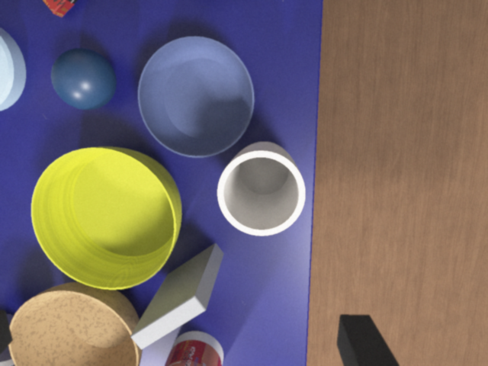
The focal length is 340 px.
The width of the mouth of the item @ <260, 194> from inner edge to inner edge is 57mm.
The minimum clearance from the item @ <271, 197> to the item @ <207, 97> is 9mm.
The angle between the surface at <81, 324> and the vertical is 90 deg.
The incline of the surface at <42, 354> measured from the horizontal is 68 deg.
